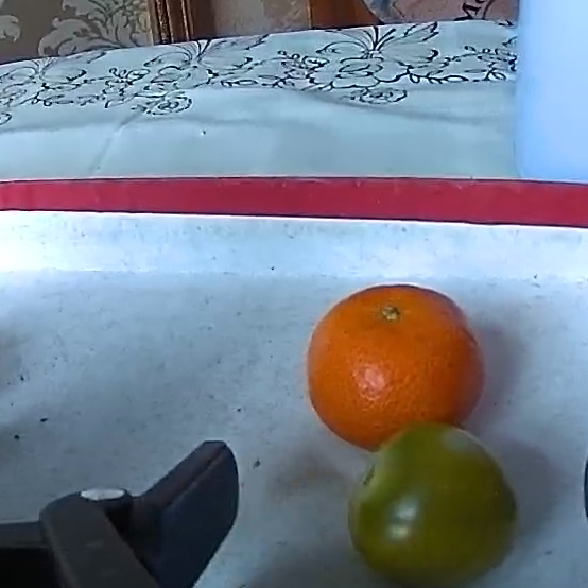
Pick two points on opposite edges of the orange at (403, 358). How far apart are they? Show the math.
Real size: about 4.2 cm
Opposite edges: (307, 386), (477, 338)
Size in pixels = sqrt((477 - 307)^2 + (386 - 338)^2) = 177 px
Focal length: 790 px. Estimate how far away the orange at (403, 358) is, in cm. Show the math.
Depth = focal length * real size / size in pixels = 790 * 4.2 / 177 = 18.7 cm
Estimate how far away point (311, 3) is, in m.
1.180
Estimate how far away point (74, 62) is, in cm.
52.5
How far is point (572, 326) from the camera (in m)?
0.231
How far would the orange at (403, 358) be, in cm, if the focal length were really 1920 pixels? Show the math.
Depth = focal length * real size / size in pixels = 1920 * 4.2 / 177 = 45.6 cm
